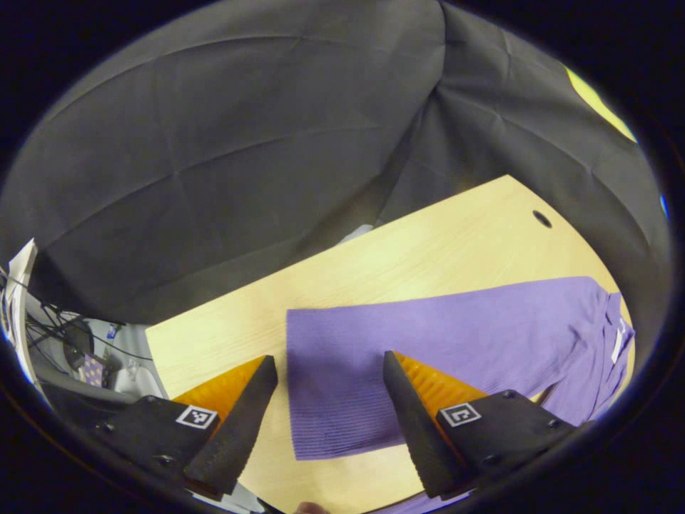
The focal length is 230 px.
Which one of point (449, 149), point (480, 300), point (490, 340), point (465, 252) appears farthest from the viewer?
point (449, 149)

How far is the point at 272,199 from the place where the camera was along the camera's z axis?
0.738 meters

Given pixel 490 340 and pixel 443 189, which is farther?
pixel 443 189

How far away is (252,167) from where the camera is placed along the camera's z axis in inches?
24.08

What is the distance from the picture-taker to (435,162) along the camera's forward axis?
855 mm

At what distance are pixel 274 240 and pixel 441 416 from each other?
2.868 feet

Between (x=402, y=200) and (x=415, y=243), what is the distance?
882 mm

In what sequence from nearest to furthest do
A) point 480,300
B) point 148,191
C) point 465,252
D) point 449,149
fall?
point 480,300 < point 465,252 < point 148,191 < point 449,149

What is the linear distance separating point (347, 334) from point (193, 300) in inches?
38.28

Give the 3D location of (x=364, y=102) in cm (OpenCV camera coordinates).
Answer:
(8.3, -58.2, 59.2)

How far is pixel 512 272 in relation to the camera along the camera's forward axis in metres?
0.247

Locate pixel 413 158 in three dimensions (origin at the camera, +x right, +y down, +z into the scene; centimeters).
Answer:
(32.2, -49.9, 90.4)

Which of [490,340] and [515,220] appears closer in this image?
[490,340]

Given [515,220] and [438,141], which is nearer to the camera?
[515,220]

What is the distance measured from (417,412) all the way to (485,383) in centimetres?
13.3

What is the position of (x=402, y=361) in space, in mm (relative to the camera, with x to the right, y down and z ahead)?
(41, 80, 136)

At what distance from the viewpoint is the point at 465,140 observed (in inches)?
26.69

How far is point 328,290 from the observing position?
212mm

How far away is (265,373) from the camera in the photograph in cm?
12.5

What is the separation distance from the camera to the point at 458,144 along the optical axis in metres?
0.715

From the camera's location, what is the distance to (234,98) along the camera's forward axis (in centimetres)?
41.4

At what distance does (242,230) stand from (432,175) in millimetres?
835

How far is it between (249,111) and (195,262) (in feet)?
2.082
